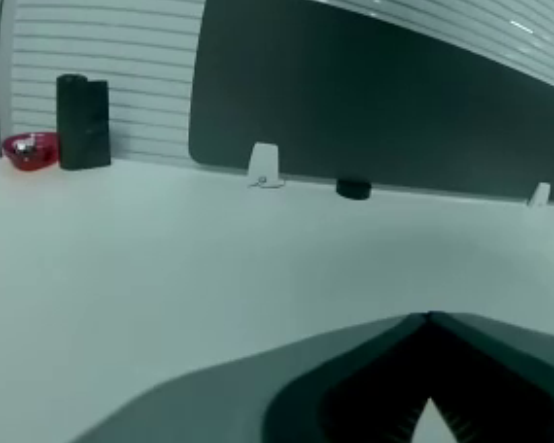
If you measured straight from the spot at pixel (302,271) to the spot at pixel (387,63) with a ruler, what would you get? My estimate is 11.3in.
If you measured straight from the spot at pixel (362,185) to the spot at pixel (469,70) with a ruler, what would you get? My estimate is 9.5in.
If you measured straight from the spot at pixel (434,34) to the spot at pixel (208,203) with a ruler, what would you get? My estimate is 15.4in.
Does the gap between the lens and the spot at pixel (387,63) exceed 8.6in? yes
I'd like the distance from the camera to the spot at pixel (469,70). The spot at pixel (469,70) sits about 12.8in away.
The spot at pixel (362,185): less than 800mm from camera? yes
